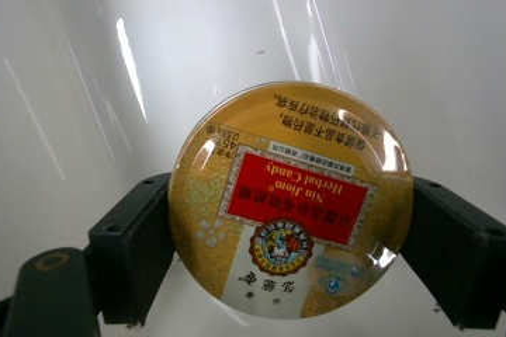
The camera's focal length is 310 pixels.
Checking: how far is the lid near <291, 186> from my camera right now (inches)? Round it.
About 3 in
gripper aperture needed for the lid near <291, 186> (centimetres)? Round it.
About 7 cm
